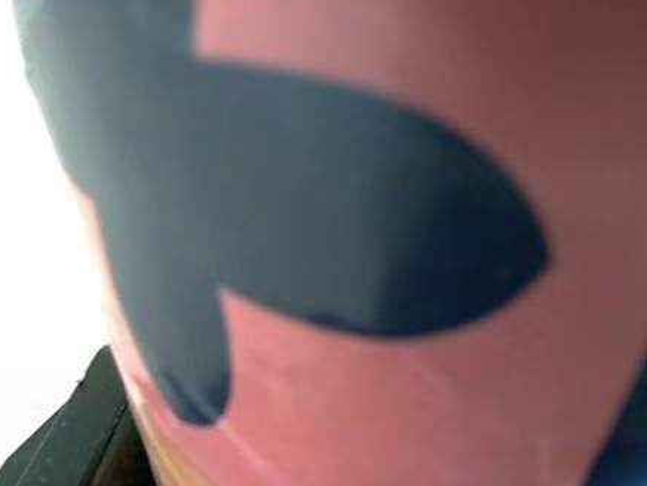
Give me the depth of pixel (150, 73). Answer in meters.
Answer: 0.047
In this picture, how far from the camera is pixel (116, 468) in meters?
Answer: 0.065
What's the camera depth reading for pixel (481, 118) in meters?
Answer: 0.040
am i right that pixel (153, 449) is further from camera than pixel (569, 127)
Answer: yep
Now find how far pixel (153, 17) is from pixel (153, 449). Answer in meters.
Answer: 0.045
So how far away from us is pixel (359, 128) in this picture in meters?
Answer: 0.042
